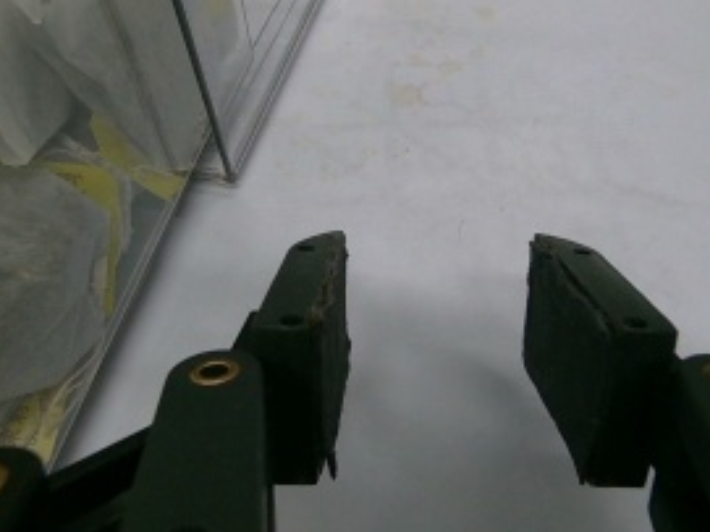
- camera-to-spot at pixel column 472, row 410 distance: 11 cm.
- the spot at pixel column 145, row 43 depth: 11 cm.
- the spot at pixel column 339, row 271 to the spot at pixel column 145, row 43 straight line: 6 cm.
